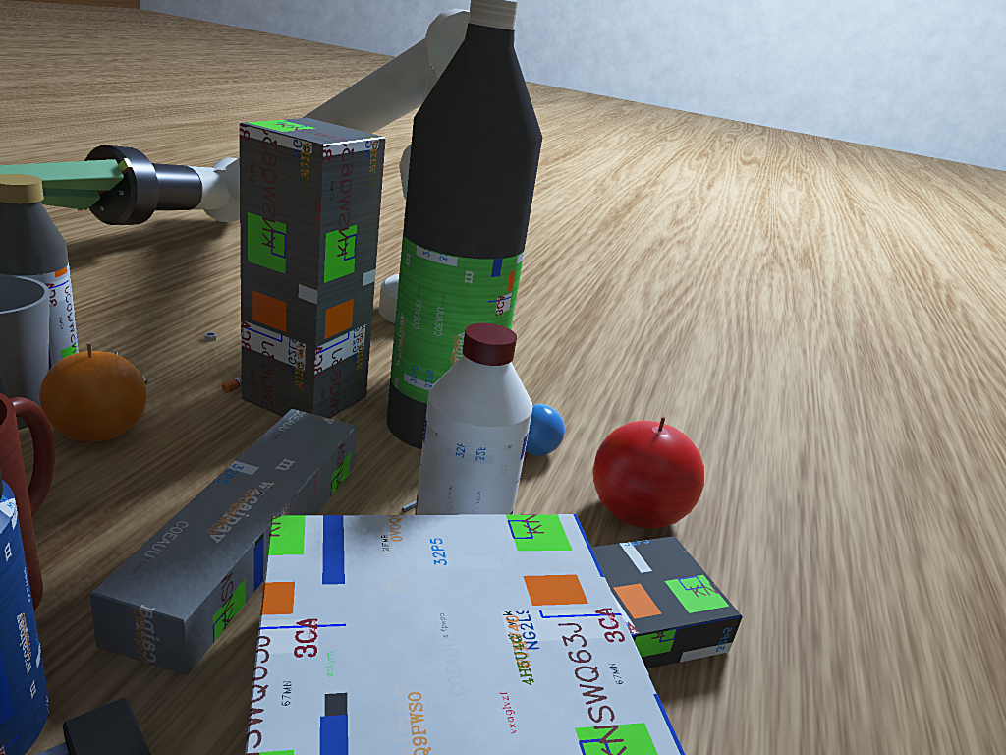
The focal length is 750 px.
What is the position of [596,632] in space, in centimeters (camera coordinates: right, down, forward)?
(4.2, 11.5, 33.8)

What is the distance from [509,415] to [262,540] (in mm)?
152

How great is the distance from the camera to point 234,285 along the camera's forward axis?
2.645 ft

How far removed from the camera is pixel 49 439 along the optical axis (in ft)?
1.35

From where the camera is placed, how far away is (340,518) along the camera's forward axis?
38.4 centimetres

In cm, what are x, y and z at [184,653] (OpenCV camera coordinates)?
(-15.1, 13.0, 35.6)

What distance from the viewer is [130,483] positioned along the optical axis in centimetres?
48.6

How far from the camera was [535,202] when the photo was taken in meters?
1.36

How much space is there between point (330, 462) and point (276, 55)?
113.87 inches

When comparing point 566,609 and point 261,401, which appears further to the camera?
point 261,401

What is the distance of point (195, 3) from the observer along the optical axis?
12.936 ft

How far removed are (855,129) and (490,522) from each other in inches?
132.44

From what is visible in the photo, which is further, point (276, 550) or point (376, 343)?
point (376, 343)

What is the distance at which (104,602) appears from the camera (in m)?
0.35

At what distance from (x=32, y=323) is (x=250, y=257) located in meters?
0.14

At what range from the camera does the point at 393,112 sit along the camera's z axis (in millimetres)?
745

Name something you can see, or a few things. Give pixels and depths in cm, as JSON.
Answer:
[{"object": "box", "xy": [667, 601], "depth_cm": 41.8}, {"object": "bottle", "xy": [463, 210], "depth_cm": 49.0}]

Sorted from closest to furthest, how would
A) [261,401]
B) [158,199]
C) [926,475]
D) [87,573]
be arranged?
[87,573] → [261,401] → [926,475] → [158,199]
